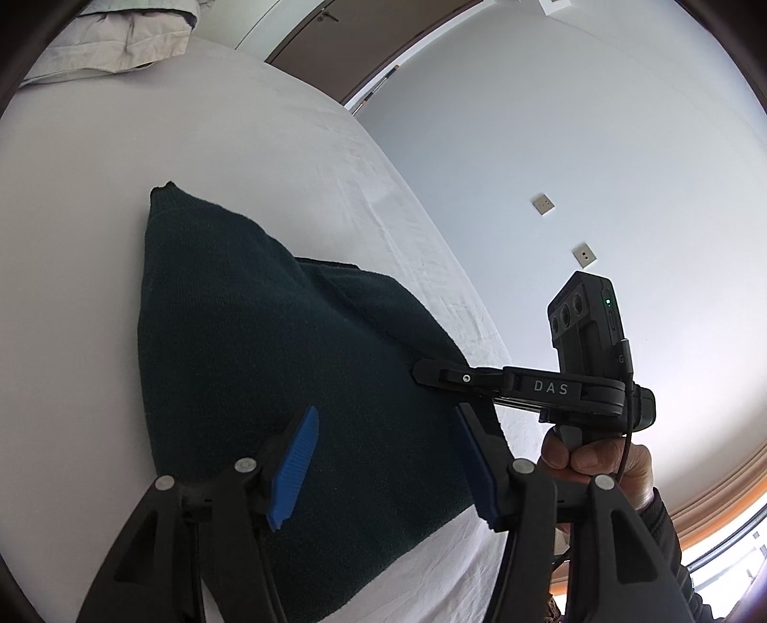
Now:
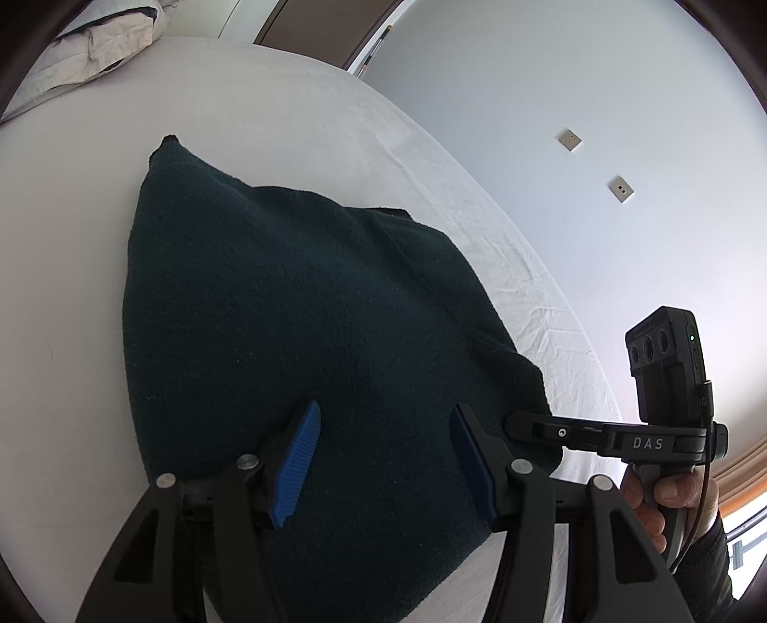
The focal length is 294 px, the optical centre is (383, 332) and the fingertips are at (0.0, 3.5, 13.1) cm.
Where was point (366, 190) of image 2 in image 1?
[347, 248]
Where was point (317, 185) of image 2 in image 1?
[305, 238]
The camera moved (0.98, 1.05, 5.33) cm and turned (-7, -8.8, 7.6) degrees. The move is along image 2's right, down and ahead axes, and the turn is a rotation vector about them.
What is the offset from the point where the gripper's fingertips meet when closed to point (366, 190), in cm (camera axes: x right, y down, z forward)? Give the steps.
In image 1: (347, 248)
Lens distortion: too large to triangulate
Estimated depth ≈ 30.5 cm
Right of the camera ≈ -2.0 cm
Down from the camera ≈ -16.1 cm
From the fingertips = (right, down, depth) − fingertips = (-2.0, -16.1, 30.5) − (0.0, 3.5, 13.1) = (-2.0, -19.6, 17.4) cm
Between the fingers? no
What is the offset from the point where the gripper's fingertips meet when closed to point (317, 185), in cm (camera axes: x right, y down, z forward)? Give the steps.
In image 1: (305, 238)
Lens distortion: too large to triangulate
Estimated depth ≈ 26.0 cm
Right of the camera ≈ -6.6 cm
Down from the camera ≈ -14.6 cm
From the fingertips = (right, down, depth) − fingertips = (-6.6, -14.6, 26.0) − (0.0, 3.5, 13.1) = (-6.6, -18.1, 12.9) cm
Between the fingers? no
